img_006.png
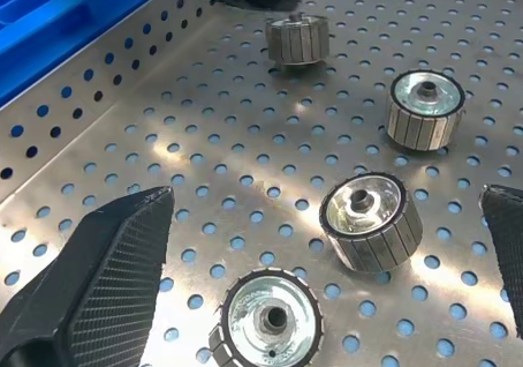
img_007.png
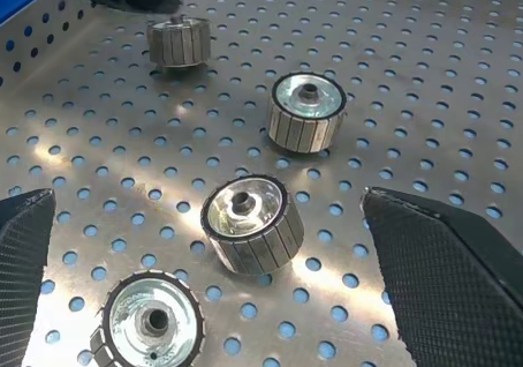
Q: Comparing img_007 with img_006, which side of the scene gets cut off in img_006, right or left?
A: Right.
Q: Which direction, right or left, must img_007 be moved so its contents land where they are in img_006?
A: Right.
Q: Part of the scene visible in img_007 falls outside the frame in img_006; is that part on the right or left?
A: Right.
